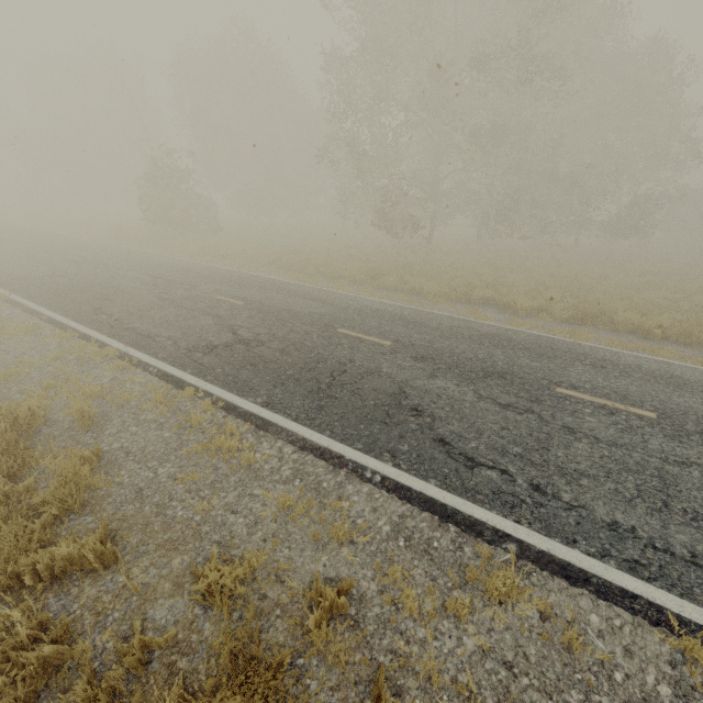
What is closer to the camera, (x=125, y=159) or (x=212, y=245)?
(x=212, y=245)

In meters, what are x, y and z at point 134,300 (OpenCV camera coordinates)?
(-6.50, -1.53, 10.54)

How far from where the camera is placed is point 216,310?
9.98 meters

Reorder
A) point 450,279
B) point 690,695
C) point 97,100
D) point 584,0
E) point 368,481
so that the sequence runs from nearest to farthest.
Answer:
point 690,695 < point 368,481 < point 450,279 < point 584,0 < point 97,100

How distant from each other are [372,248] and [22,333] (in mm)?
18471

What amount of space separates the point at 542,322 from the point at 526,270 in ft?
28.2

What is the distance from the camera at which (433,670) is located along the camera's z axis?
2816 mm

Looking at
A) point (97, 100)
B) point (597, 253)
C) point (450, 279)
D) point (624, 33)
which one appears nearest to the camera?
point (450, 279)

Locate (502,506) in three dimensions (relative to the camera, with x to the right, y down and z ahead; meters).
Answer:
(1.78, 1.83, 4.15)

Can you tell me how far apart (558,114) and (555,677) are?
111ft

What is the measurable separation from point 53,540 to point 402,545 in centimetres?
369

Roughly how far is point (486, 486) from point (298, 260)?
598 inches

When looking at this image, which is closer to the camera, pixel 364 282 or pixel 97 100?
pixel 364 282

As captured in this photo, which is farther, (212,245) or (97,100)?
(97,100)

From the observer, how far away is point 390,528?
399cm

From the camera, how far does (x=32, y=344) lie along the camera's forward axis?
26.3ft

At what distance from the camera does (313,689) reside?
268 centimetres

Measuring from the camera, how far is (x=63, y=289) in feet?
37.3

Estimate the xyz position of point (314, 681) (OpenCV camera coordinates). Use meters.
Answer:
(-0.29, 2.56, 2.73)

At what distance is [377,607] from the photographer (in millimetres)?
3234

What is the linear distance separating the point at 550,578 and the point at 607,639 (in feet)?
1.86

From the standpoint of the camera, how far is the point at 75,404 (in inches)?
203
